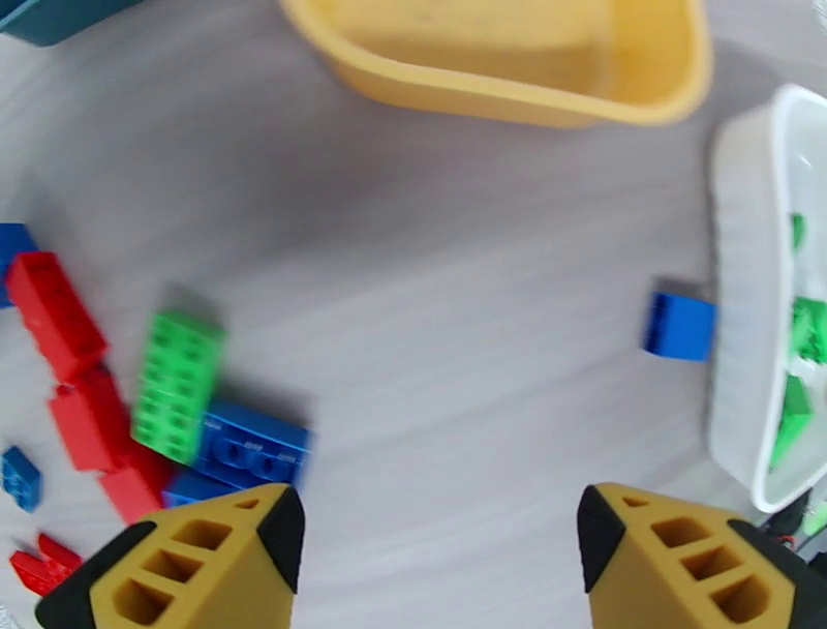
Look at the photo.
Operator: Were the photo reflected across its vertical midline, where would the single blue brick at (680, 326) end up, left or right?
Robot: Left.
Operator: If some code reports x(the single blue brick at (680, 326)) < x(the green brick at (179, 385)) for this photo, which way across the image, right or left, does its x-axis run?
Robot: Left.
Operator: Left or right: which direction should I push the green brick at (179, 385) to widen its gap from the photo's centre line?
Robot: Left.
Operator: Swinging the camera to the left, is the white tray at (739, 310) lost from view earlier or later than the middle of the current shot?
Robot: Earlier.
